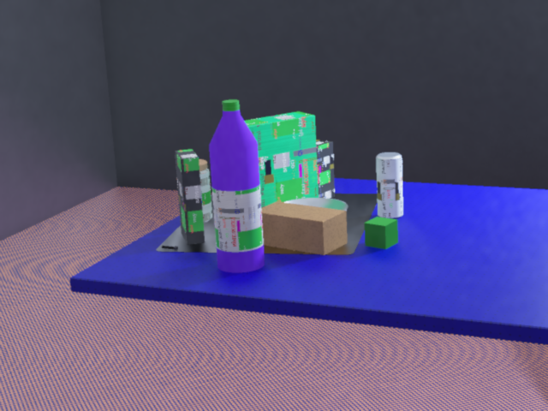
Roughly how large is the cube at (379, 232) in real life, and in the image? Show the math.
Actual size ≈ 6.3 cm
Edges: (365, 232), (397, 232)
Size in pixels = 397 - 365 = 32 px
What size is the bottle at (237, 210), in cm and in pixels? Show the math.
Actual size ≈ 31.4 cm
Edges: (230, 100), (241, 271)
Size in pixels = sqrt((241 - 230)^2 + (271 - 100)^2) = 171 px
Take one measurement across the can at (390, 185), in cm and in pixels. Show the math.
Actual size ≈ 5.1 cm
Edges: (376, 186), (401, 185)
Size in pixels = sqrt((401 - 376)^2 + (186 - 185)^2) = 25 px
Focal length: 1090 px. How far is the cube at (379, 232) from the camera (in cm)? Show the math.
Distance from the camera = focal length * actual size / size in pixels = 1090 * 6.3 / 32 = 214.6 cm
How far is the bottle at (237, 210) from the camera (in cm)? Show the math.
Distance from the camera = focal length * actual size / size in pixels = 1090 * 31.4 / 171 = 200.2 cm
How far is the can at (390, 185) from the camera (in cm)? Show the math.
Distance from the camera = focal length * actual size / size in pixels = 1090 * 5.1 / 25 = 222.4 cm
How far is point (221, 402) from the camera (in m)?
3.586
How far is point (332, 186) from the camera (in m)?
2.459
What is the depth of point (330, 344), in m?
4.007
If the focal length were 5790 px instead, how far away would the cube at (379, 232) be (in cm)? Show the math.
Distance from the camera = focal length * actual size / size in pixels = 5790 * 6.3 / 32 = 1139.9 cm
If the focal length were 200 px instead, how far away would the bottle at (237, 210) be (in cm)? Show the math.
Distance from the camera = focal length * actual size / size in pixels = 200 * 31.4 / 171 = 36.7 cm
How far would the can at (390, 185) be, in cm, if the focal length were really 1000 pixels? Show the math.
Distance from the camera = focal length * actual size / size in pixels = 1000 * 5.1 / 25 = 204.0 cm
